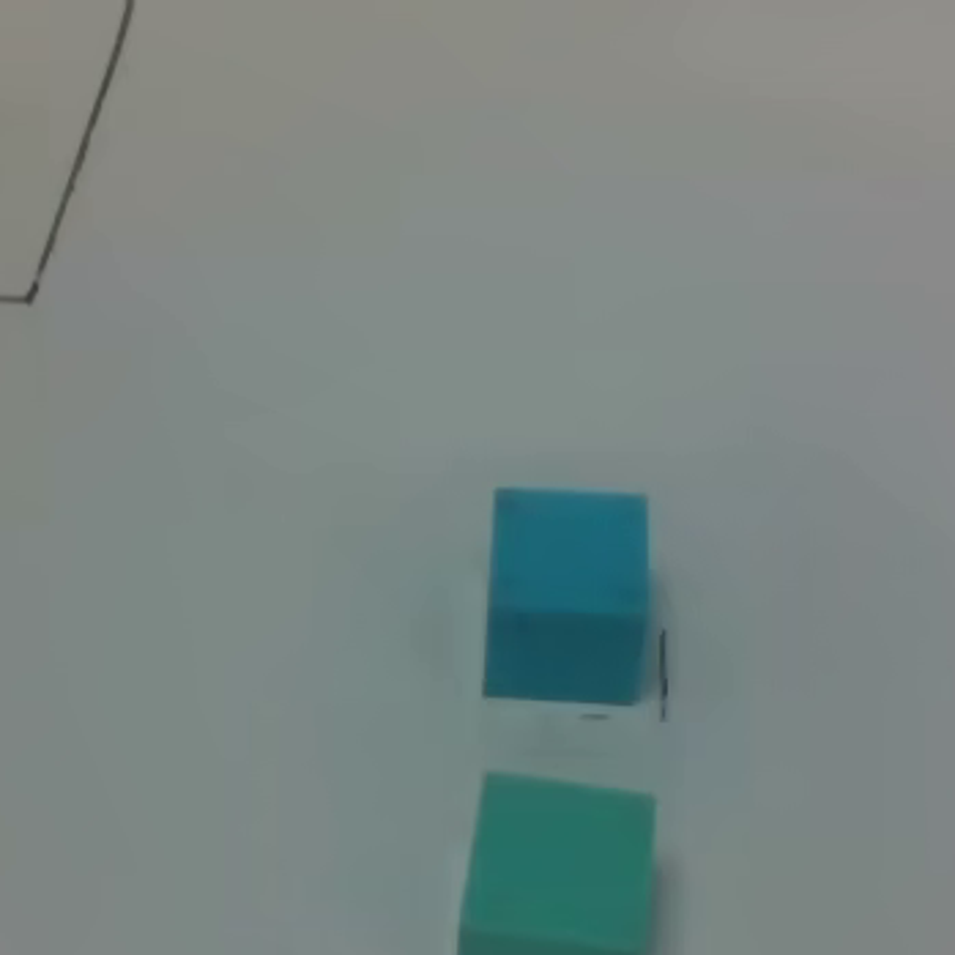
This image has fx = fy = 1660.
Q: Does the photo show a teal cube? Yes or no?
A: Yes
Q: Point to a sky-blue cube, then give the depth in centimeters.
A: (567, 589), 41.8 cm
